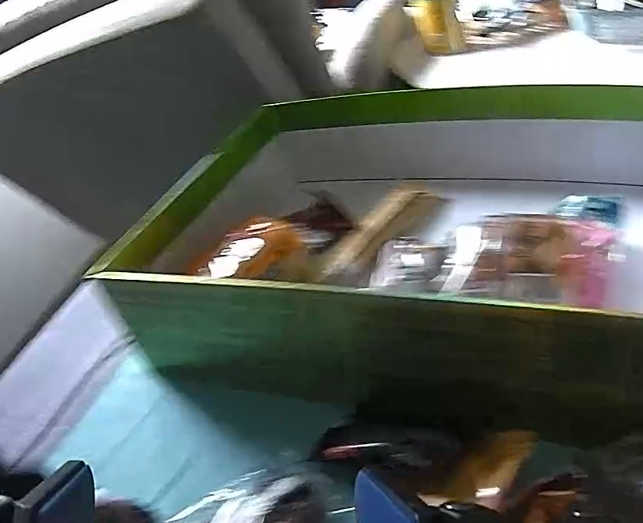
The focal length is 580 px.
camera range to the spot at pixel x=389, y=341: 212 millimeters
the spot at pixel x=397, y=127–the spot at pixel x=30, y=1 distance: 603 millimeters
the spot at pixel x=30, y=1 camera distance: 681 millimeters
